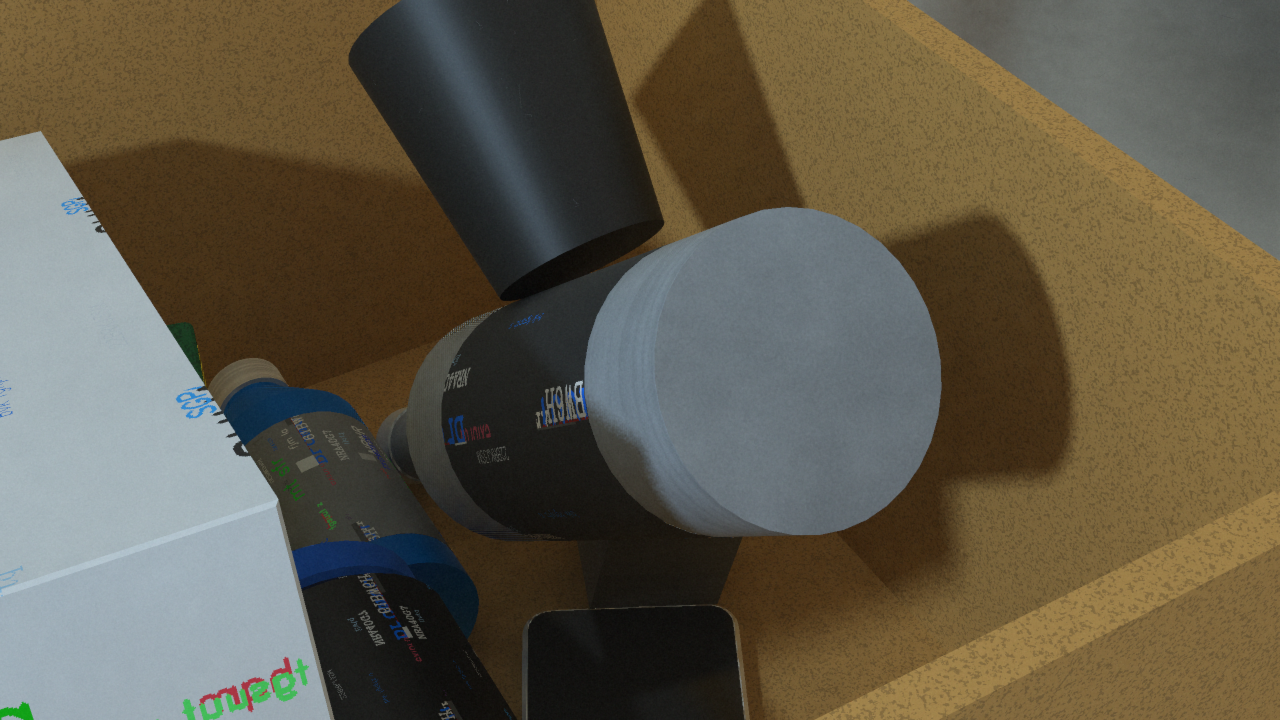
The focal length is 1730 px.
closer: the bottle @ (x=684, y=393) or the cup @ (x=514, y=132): the bottle
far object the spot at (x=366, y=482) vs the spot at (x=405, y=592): the spot at (x=366, y=482)
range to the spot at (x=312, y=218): 667 millimetres
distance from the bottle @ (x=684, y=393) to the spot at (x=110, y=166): 306 millimetres
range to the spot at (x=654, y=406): 385 millimetres
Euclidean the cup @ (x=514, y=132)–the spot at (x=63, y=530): 216 millimetres
